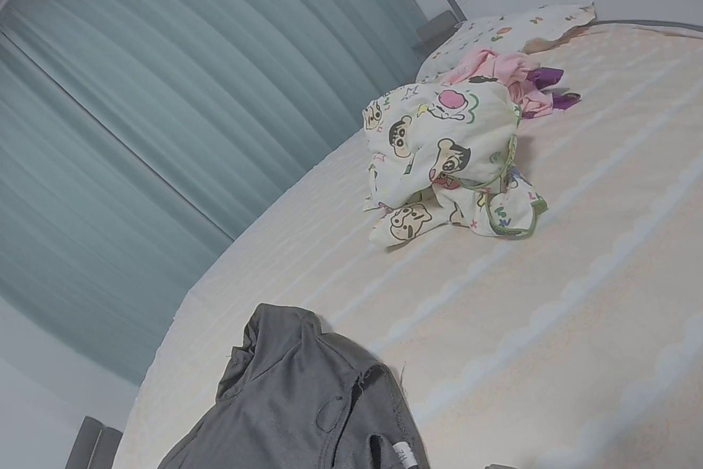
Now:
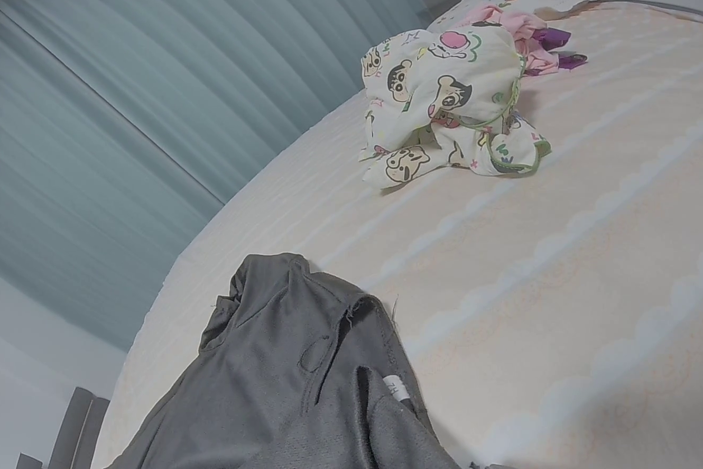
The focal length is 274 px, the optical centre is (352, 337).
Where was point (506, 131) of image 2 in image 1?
[504, 190]
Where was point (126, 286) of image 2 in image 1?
[136, 319]
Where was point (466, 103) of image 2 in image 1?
[465, 167]
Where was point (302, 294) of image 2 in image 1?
[315, 352]
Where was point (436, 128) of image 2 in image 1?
[437, 189]
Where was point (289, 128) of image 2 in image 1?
[293, 165]
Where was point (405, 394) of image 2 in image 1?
[413, 461]
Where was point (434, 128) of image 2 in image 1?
[435, 189]
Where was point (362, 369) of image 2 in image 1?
[374, 437]
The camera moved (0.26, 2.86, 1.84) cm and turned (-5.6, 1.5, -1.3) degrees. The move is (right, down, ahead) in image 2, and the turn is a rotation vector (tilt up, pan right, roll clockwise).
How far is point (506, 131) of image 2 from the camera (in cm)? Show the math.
In image 1: (504, 190)
Lens distortion: too large to triangulate
Depth by eye ≈ 19.0 cm
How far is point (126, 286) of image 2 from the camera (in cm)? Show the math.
In image 1: (136, 319)
Lens distortion: too large to triangulate
Depth by eye ≈ 162.1 cm
